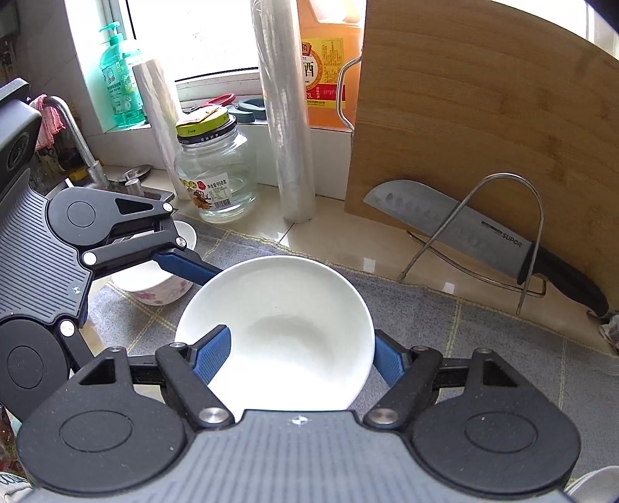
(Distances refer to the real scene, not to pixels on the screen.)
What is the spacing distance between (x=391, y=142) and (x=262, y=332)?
205 mm

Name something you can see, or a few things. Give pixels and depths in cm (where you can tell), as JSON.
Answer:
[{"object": "white bowl", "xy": [279, 309], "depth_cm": 16.7}, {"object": "knife", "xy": [471, 236], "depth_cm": 23.6}, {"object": "oil bottle", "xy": [321, 78], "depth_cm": 29.5}, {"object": "faucet", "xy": [76, 135], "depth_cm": 40.9}, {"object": "bamboo cutting board", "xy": [483, 127], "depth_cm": 19.3}, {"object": "glass jar", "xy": [216, 171]}]

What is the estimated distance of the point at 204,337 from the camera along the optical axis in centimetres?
11.4

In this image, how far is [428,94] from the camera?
8.06 inches

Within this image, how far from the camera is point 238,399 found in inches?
5.54

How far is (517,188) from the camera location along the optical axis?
194 millimetres

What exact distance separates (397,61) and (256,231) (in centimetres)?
27.3

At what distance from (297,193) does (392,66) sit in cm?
19.4

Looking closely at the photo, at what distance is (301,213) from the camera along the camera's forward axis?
1.228 feet

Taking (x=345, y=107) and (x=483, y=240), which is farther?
(x=345, y=107)

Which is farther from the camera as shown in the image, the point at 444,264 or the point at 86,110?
the point at 86,110

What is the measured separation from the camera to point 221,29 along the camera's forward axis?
1.406 ft

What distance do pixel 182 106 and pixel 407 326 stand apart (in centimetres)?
61.8

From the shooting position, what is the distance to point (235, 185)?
36.9cm

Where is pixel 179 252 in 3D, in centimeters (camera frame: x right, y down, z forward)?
(-7.3, -0.8, 16.3)

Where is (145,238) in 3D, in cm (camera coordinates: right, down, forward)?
(-8.8, -1.5, 14.8)

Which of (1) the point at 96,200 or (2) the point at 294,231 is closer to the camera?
(1) the point at 96,200

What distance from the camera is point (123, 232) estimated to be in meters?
0.145
